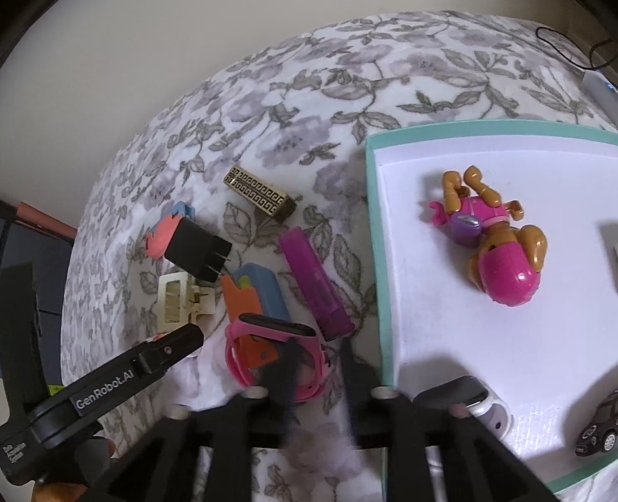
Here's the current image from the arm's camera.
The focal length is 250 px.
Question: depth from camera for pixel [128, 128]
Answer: ~0.506m

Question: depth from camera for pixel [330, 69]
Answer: ~0.243m

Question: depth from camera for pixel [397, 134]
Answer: ~0.145m

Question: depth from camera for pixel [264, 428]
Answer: ~0.058m

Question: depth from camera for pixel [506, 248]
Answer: ~0.091m

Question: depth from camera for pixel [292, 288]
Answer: ~0.176m

